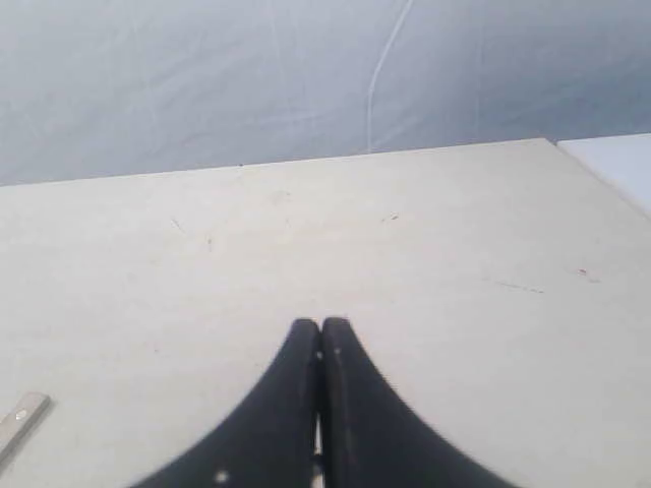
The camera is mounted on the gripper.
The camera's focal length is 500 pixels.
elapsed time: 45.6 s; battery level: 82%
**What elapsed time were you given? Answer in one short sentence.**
The elapsed time is 45.6 s.

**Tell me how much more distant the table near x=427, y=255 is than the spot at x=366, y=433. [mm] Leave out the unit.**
411

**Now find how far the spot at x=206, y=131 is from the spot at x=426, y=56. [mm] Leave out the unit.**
370

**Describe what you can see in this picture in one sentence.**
A mostly bare, pale tabletop with a few small marks stands in front of a grey sheet-like backdrop, with my dark gripper at the bottom and part of a narrow greyish object at the lower left.

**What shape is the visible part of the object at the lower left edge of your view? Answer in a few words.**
A narrow, flat bar

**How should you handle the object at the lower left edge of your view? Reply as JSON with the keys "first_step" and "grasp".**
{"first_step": "move left until the whole object is in view", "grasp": "close the fingers gently across its narrow sides"}

